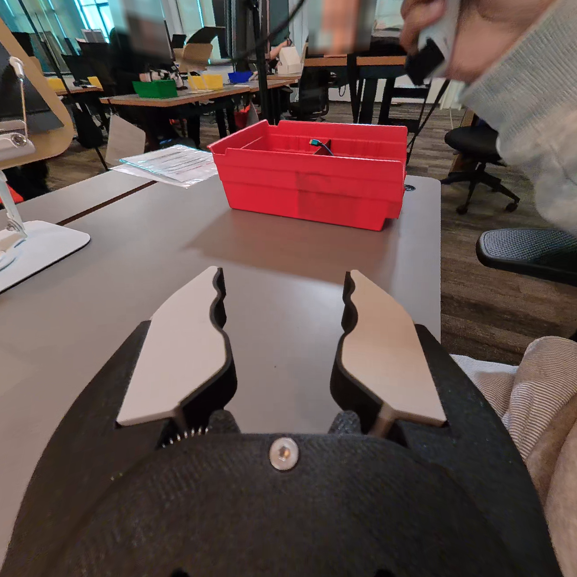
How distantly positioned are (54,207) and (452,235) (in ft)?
6.562

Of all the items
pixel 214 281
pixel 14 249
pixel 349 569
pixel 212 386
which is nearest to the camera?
pixel 349 569

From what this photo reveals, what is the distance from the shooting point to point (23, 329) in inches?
9.92

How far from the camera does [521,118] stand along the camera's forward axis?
21.4 cm

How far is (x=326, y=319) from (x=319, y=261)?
0.101 m

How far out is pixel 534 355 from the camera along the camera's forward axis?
276mm

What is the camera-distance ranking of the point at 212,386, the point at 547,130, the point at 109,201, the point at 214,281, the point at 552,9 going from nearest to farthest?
the point at 212,386 → the point at 214,281 → the point at 552,9 → the point at 547,130 → the point at 109,201

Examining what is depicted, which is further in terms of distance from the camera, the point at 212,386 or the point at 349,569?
the point at 212,386

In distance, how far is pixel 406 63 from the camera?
0.724 ft

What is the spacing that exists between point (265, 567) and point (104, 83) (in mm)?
3672

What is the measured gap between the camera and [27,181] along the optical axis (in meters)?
2.250

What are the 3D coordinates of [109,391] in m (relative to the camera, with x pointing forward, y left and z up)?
(0.066, 0.049, -0.028)

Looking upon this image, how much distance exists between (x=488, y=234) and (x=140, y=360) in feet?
1.288

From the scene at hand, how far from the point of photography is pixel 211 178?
0.556 m

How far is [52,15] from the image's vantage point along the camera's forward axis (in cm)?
464.1

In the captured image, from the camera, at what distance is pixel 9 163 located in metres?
0.264

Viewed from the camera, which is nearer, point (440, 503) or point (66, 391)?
point (440, 503)

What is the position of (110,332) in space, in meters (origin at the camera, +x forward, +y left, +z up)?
(0.248, 0.182, -0.044)

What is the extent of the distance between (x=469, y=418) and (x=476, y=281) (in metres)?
1.624

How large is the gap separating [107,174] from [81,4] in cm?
774.1

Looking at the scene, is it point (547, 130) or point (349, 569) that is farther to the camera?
point (547, 130)

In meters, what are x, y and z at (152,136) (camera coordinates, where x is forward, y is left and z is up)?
(2.145, 1.206, 1.351)

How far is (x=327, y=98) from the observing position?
2985 mm
